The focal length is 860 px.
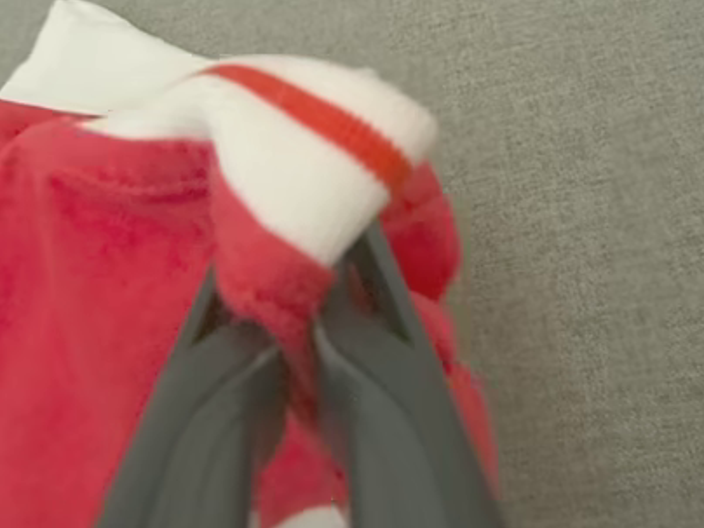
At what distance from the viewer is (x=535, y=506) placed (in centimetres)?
19.0

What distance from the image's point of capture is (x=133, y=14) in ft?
1.097

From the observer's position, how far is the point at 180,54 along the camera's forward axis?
0.294m

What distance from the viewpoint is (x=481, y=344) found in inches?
8.28
